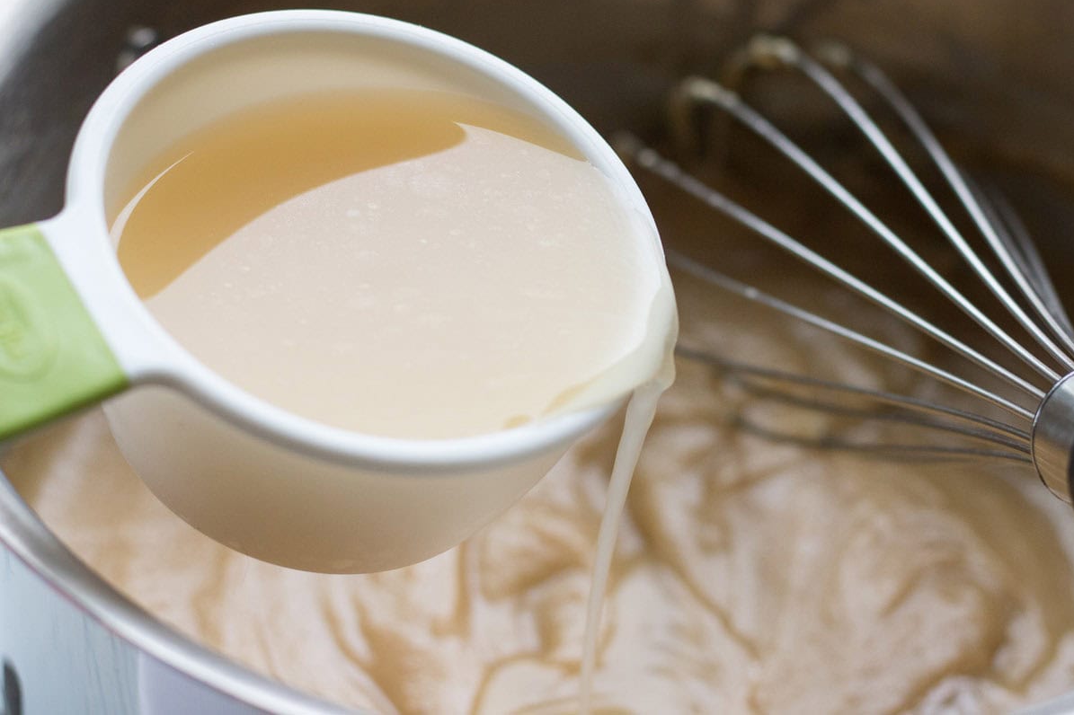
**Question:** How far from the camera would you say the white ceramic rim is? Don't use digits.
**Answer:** Twelve inches

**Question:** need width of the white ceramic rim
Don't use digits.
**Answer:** Four inches

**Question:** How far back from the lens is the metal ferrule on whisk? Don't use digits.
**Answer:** Thirteen inches

